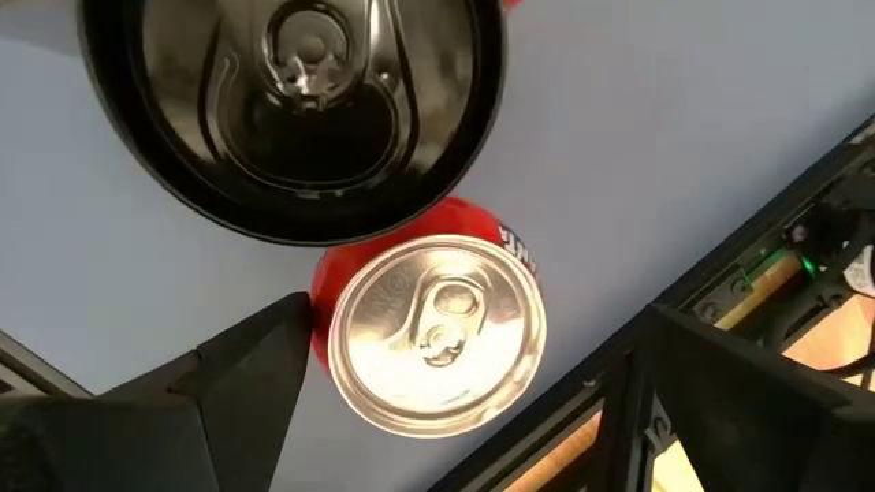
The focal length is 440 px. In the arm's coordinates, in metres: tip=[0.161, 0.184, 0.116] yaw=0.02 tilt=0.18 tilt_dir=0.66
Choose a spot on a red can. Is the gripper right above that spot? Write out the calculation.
Red can: at (436, 335)
Going straight down, the gripper lands at: (485, 322)
Error right in the picture ≈ -0.013 m
Error up in the picture ≈ -0.002 m
Picture right, in the arm's axes = (cos(yaw), sin(yaw)) = (cos(0.02), sin(0.02)) = (1.000, 0.020)
Picture up, in the arm's axes = (-sin(yaw), cos(yaw)) = (-0.020, 1.000)
Move = error right × picture right + error up × picture up = -0.013 × (1.000, 0.020) + (-0.002) × (-0.020, 1.000) = (-0.013, -0.002) m
New position = tip + move = (0.161, 0.184) + (-0.013, -0.002) = (0.148, 0.182) m
Length of the move = √((-0.013)² + (-0.002)²) = 0.013 m
Lined up (within 0.02 m)? 0.013 < 0.02, so yes
